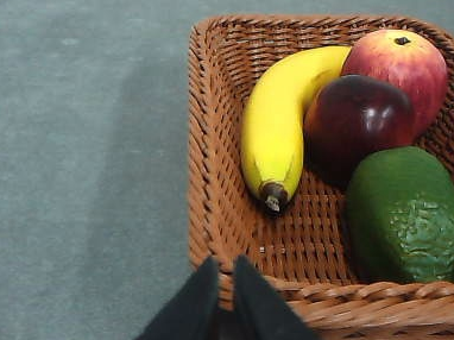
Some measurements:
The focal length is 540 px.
> From the viewpoint of someone looking back toward the camera, is the yellow banana near <279, 117> right of the avocado near <411, 215>?
yes
> If the image were rotated by four quarter turns, would the dark maroon round fruit near <360, 119> sit on the left or right?
right
> Turn the image a quarter turn counterclockwise. Which of the red-orange peach-like fruit near <398, 61> or the yellow banana near <279, 117> would then be further left?
the red-orange peach-like fruit
> To move the avocado near <411, 215> toward the middle of the image, do I slide it right or left?
left
